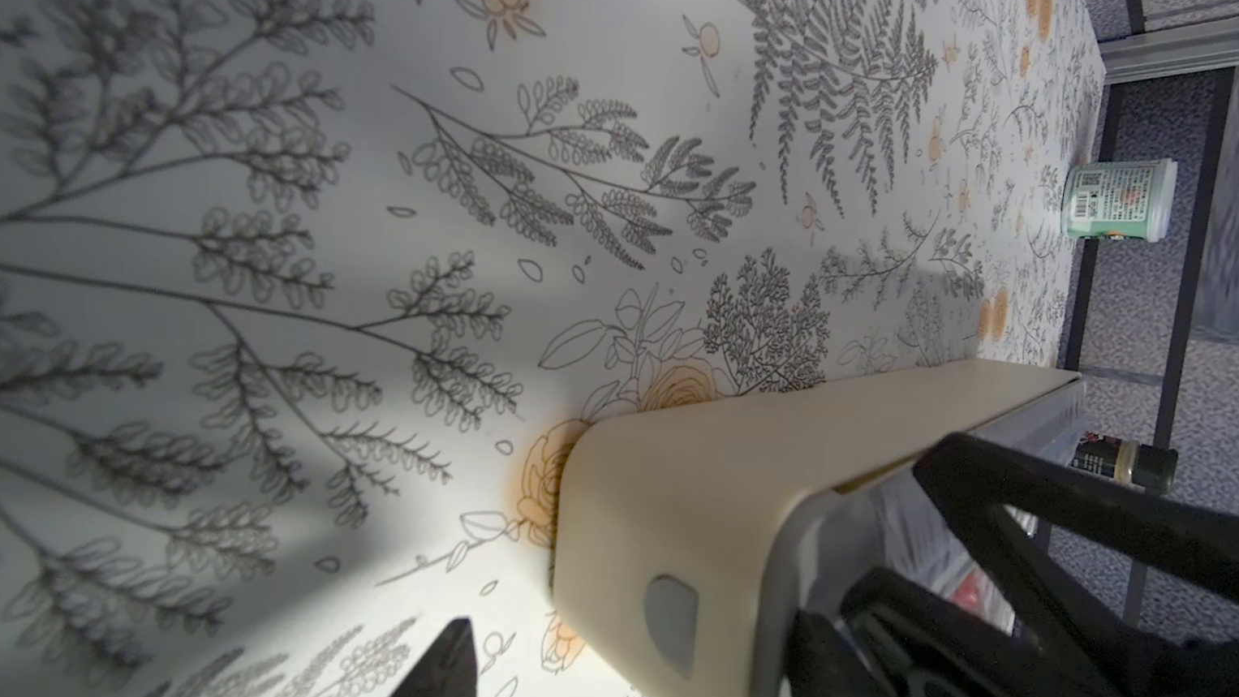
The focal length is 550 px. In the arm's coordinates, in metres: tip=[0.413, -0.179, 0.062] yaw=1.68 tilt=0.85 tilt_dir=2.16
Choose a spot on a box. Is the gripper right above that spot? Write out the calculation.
Box: pixel (728, 488)
Where the gripper would land: (503, 554)
Error right in the picture ≈ 0.020 m
Error up in the picture ≈ 0.022 m
Picture right, in the arm's axes = (cos(yaw), sin(yaw)) = (cos(1.68), sin(1.68)) = (-0.109, 0.994)
Picture up, in the arm's axes = (-sin(yaw), cos(yaw)) = (-0.994, -0.109)
Move = error right × picture right + error up × picture up = 0.020 × (-0.109, 0.994) + 0.022 × (-0.994, -0.109) = (-0.024, 0.017) m
Target = tip + move = (0.413, -0.179) + (-0.024, 0.017) = (0.389, -0.162) m
Length of the move = √((-0.024)² + 0.017²) = 0.029 m
Lined up (within 0.02 m)? 0.029 ≥ 0.02, so no
